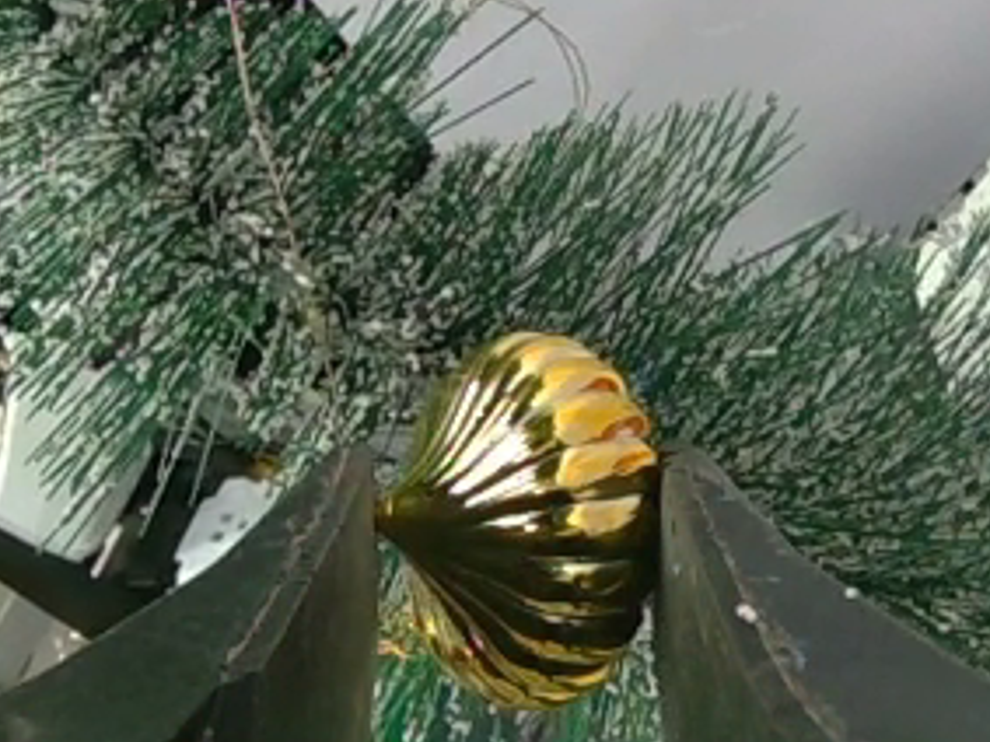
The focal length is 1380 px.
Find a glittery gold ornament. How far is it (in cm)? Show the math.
Position in the image: (522, 509)
Edge pixels: (455, 678), (605, 366)
Span in the image = sqrt((605 - 455)**2 + (678 - 366)**2) = 346 px
Physical span ~ 3.6 cm
Depth = focal length * physical span / span in the image = 1380 * 3.6 / 346 = 14.4 cm
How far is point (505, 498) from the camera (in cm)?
13.7
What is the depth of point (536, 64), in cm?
75.9
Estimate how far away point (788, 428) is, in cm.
20.2
